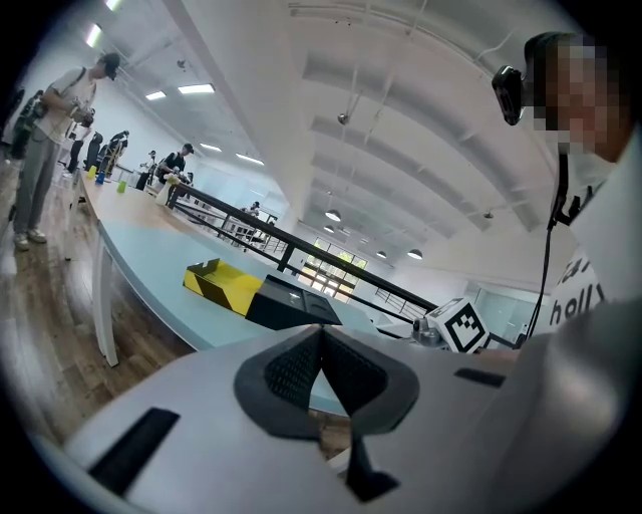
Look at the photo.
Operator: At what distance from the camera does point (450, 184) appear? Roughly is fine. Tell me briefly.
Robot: Maybe 2.6 meters.
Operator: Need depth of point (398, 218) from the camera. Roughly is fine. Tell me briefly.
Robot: 4.6 meters from the camera.
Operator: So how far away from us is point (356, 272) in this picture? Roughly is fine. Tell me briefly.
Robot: Roughly 1.1 meters from the viewpoint.
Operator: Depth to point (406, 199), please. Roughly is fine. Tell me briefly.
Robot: I'd say 3.8 meters.
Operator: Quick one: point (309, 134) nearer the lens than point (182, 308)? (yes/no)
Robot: No.
